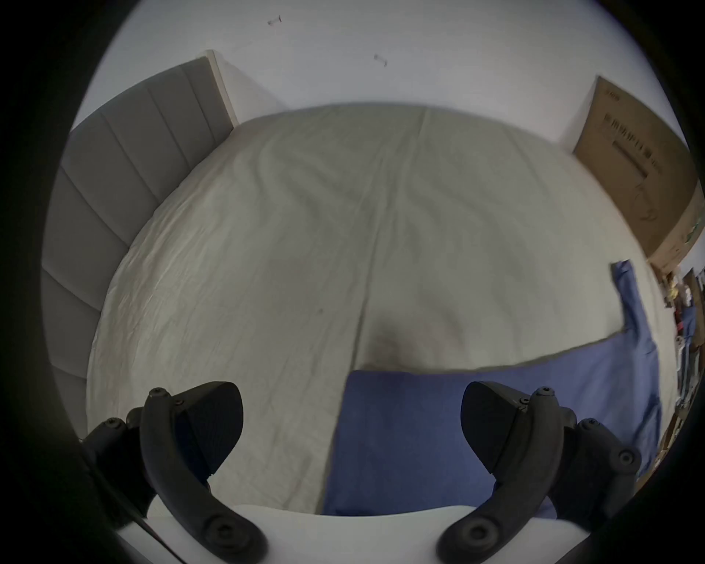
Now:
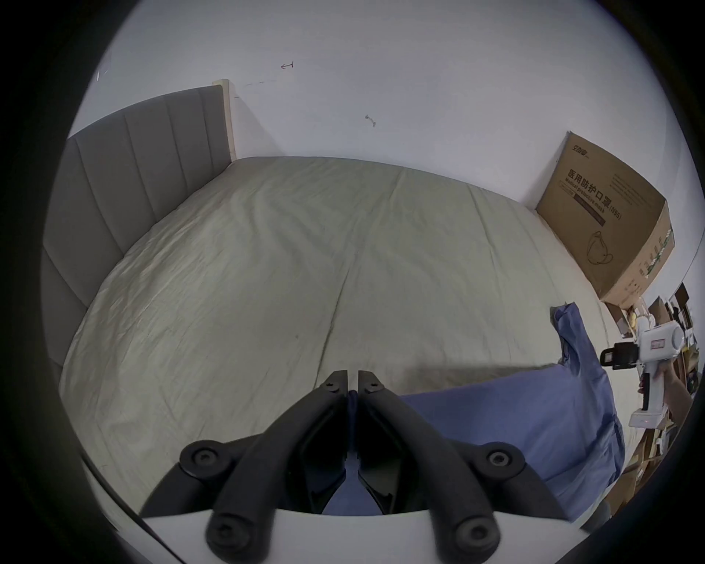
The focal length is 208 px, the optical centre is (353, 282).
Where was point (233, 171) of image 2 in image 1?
[236, 136]
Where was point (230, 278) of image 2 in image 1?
[235, 246]
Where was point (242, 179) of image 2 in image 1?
[245, 140]
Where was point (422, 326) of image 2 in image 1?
[485, 284]
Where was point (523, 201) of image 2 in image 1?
[560, 142]
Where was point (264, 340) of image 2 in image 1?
[279, 320]
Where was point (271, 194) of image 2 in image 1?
[278, 147]
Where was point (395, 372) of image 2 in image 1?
[455, 351]
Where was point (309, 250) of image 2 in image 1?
[328, 199]
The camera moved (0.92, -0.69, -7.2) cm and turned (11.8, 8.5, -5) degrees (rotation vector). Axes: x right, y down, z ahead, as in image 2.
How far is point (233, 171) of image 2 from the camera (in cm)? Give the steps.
Same point in image 1: (236, 136)
Lens distortion: too large to triangulate
Depth by eye ≈ 62.0 cm
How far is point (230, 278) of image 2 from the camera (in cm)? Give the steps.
Same point in image 1: (235, 246)
Lens distortion: too large to triangulate
Depth by eye ≈ 29.4 cm
